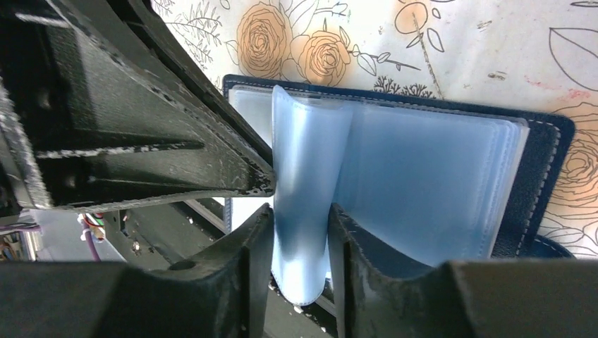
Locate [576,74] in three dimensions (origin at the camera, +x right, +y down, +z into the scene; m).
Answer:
(0.086, -0.031, 0.095)

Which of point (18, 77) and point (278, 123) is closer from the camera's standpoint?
point (18, 77)

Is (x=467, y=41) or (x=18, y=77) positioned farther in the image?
(x=467, y=41)

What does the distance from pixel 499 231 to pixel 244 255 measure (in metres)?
0.091

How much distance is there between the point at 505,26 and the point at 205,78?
10.8 cm

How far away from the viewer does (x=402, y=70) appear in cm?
12.5

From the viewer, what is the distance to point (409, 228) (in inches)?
4.93

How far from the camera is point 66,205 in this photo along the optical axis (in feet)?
0.346

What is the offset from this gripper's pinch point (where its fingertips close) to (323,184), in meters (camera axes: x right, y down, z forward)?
(0.010, -0.013, -0.025)

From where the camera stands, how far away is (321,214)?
131mm

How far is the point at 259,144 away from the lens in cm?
12.6

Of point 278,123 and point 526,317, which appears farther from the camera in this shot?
point 278,123

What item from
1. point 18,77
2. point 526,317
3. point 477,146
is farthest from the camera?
point 477,146

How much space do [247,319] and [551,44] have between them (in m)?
0.126

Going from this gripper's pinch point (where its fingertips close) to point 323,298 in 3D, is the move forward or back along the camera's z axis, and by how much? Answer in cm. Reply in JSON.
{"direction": "forward", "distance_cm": 4.1}

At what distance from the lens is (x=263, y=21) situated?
161 millimetres

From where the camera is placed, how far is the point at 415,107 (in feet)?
0.406

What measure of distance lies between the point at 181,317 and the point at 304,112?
0.259 ft

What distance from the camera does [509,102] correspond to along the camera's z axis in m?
0.106

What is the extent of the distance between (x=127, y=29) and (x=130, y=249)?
0.301 m

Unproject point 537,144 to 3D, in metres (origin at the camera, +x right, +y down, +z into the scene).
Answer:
(0.078, -0.009, 0.100)

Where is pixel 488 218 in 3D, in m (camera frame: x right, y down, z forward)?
(0.066, 0.016, 0.107)

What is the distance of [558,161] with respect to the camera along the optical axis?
9.9cm

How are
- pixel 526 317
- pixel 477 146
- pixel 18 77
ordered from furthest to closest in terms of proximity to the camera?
pixel 477 146 > pixel 18 77 > pixel 526 317

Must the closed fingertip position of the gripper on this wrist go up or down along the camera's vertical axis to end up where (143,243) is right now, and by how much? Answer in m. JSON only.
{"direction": "down", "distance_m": 0.053}

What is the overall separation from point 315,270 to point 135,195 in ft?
0.273

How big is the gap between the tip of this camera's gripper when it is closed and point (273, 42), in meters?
0.088
